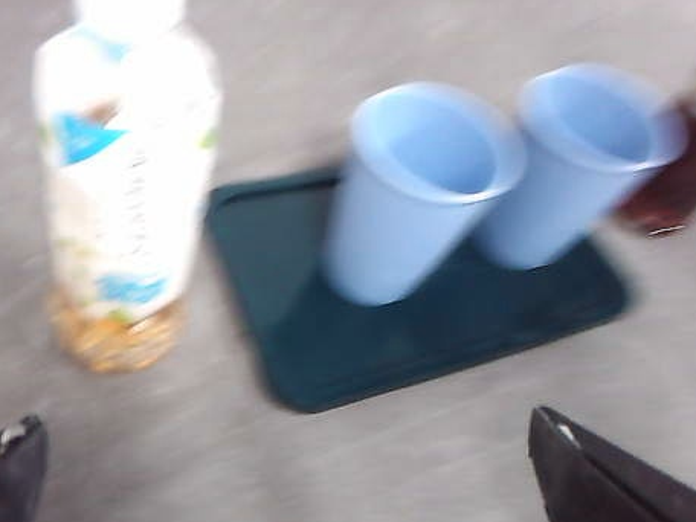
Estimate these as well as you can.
If the bottle at (128, 95) were pushed directly away from the centre of the photo, which way would it move in the image, right or left?
Left.
After rotating the image 180 degrees, does the bottle at (128, 95) appear to the left of the blue cup at (437, 156)?
No.
If the gripper visits the blue cup at (437, 156) and then comes home, is the homeward part of the trip rightward as seen from the wrist camera?
No.
Comparing closeness to the camera, which of these claims is accurate: the bottle at (128, 95) is nearer or the blue cup at (437, 156) is nearer?
The bottle is nearer.
